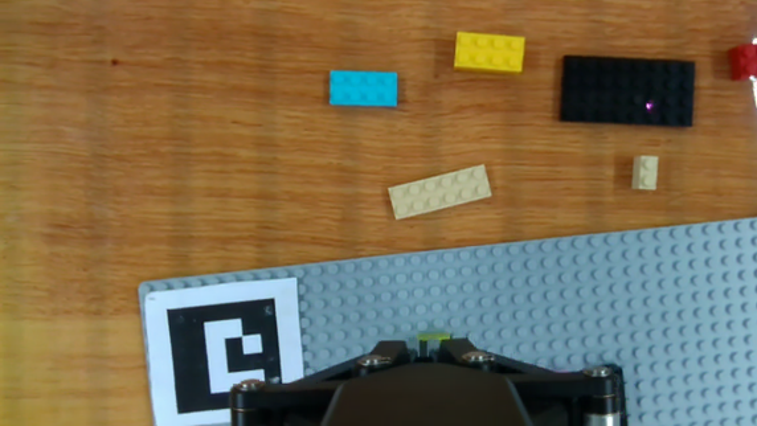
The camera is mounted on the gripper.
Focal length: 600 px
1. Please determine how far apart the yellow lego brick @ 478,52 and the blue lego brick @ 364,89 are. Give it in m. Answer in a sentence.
In the real scene, the yellow lego brick @ 478,52 and the blue lego brick @ 364,89 are separated by 0.057 meters, point to point.
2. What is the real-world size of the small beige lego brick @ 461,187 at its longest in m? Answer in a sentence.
Judging from the image, the small beige lego brick @ 461,187 is about 0.048 meters long.
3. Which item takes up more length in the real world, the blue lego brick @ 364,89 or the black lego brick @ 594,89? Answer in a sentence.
Regardless of how they appear in the image, the bigger of the blue lego brick @ 364,89 and the black lego brick @ 594,89 is the black lego brick.
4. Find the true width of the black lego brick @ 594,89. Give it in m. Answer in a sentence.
In reality, the black lego brick @ 594,89 is 0.031 meters wide.
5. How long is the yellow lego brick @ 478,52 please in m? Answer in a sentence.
The maximum extent of the yellow lego brick @ 478,52 is roughly 0.031 meters.
